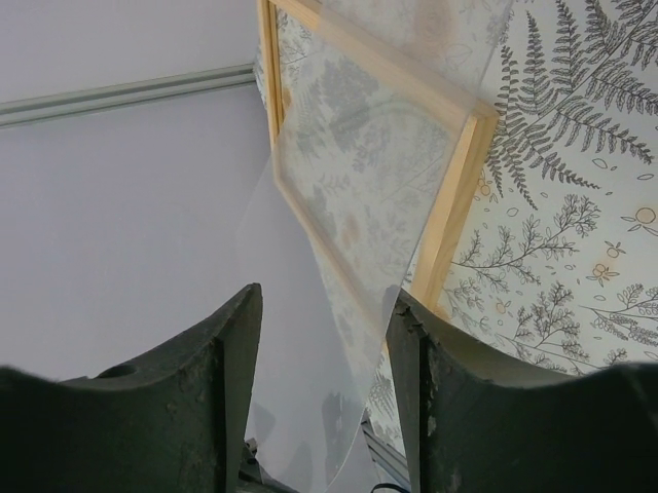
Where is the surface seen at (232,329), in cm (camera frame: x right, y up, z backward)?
(-2.4, -2.1, -10.2)

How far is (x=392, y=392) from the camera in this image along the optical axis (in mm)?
586

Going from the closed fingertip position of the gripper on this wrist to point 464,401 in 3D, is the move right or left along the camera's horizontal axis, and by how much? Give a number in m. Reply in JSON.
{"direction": "right", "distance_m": 0.024}

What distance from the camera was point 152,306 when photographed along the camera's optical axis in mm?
705

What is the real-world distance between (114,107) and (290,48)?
377 mm

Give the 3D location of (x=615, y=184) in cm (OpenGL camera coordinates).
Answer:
(14.7, 3.2, -20.3)

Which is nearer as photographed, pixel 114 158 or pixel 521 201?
pixel 521 201

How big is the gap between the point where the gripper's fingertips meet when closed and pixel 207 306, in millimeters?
627

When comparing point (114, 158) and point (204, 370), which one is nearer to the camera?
point (204, 370)

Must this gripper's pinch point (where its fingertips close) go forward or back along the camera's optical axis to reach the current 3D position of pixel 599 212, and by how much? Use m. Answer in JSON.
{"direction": "forward", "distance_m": 0.065}

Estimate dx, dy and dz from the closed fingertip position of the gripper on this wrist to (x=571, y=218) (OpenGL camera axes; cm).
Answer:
(14.4, 3.5, -8.2)

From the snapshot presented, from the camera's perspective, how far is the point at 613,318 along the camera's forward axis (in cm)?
22.7

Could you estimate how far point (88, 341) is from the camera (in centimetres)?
67.0

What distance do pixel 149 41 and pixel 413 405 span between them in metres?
0.688

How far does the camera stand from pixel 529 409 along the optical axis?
46 mm

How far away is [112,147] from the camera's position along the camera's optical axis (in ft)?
2.339

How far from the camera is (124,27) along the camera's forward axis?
565mm

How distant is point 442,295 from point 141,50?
0.589 m

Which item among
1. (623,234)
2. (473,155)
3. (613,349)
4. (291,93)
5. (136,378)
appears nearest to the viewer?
(136,378)

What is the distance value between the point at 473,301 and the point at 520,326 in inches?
2.00

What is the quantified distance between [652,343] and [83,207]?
2.528 ft

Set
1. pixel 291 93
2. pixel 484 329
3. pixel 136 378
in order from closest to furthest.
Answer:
1. pixel 136 378
2. pixel 484 329
3. pixel 291 93

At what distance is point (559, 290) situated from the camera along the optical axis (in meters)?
0.255

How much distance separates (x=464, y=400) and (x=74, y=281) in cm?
75.8

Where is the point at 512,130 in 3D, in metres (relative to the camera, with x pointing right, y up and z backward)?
(0.116, 0.074, -0.251)

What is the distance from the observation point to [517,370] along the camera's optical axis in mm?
73
